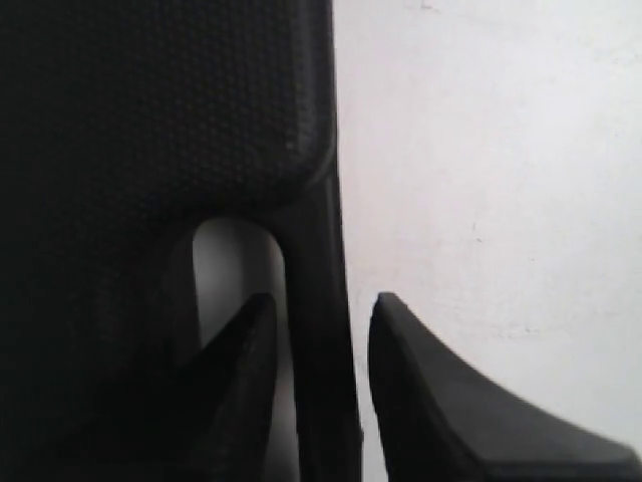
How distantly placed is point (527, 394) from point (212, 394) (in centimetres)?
12.2

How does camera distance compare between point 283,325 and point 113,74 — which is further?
point 283,325

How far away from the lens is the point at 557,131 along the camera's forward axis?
0.147m

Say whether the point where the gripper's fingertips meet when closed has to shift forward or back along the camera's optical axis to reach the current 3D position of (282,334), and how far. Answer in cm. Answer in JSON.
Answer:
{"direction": "forward", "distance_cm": 2.7}

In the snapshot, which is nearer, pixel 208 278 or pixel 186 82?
pixel 186 82

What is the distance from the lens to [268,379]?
0.343 ft

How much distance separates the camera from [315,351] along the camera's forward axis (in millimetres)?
107

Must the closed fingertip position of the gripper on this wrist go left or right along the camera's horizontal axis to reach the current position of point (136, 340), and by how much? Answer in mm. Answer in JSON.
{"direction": "left", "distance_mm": 35}

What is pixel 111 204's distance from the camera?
86 millimetres

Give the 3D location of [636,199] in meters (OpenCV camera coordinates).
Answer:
(0.096, -0.006, 0.150)

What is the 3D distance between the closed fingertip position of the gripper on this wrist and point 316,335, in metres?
0.015

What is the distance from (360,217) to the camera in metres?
0.148

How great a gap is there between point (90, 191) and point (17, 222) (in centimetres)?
1.4

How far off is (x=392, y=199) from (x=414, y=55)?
0.042 m

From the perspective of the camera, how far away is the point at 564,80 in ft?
0.477

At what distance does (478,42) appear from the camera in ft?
0.469

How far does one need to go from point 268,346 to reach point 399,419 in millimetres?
30

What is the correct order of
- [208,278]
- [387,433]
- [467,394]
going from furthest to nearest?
[208,278] → [387,433] → [467,394]

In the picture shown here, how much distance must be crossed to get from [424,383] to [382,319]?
26 millimetres

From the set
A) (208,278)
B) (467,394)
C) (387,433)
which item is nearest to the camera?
(467,394)

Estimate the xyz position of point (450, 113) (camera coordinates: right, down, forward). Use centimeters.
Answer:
(3.9, -3.1, 14.5)

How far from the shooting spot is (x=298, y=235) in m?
0.102

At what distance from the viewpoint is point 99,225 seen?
0.283ft

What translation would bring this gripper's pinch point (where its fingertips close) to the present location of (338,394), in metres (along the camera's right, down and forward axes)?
(0.003, 0.007, -0.010)

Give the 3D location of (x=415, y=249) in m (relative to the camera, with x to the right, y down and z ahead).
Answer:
(0.029, 0.009, 0.150)

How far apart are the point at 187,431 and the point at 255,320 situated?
0.039 metres

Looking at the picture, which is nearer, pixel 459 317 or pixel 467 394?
pixel 467 394
